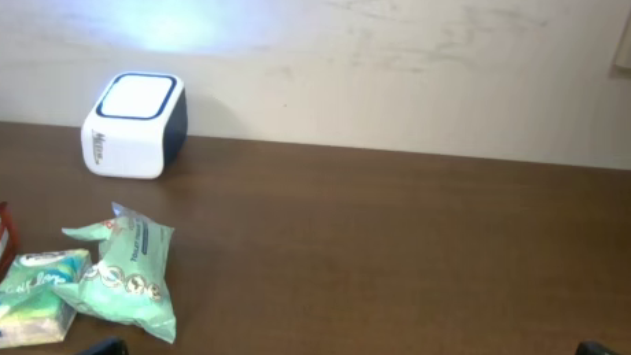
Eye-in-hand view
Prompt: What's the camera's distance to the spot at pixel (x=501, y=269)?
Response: 0.393m, roughly.

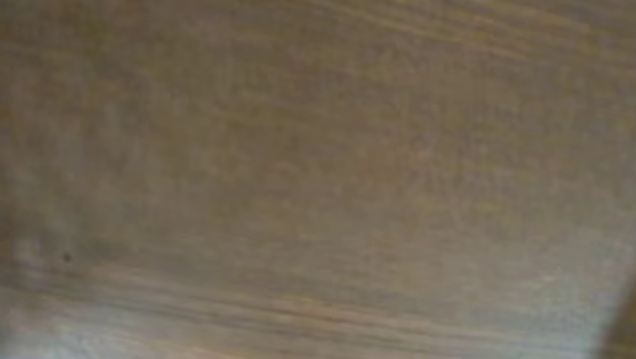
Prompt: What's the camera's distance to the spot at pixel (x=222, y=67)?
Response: 0.321m, roughly.

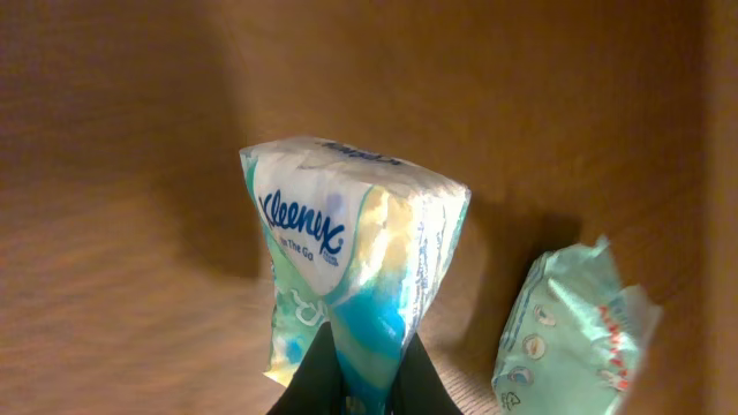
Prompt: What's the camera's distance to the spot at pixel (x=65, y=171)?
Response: 0.116m, roughly.

